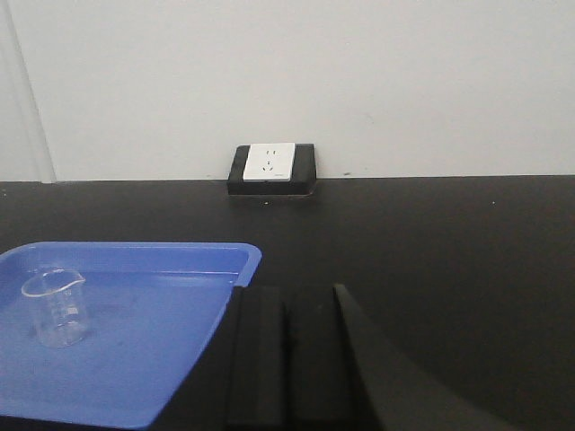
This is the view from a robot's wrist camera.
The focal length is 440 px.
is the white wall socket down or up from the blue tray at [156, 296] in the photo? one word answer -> up
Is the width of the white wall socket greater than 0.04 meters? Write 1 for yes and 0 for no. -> 1
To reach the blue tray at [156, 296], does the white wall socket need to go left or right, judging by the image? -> left
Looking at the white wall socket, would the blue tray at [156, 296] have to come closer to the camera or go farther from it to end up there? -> farther
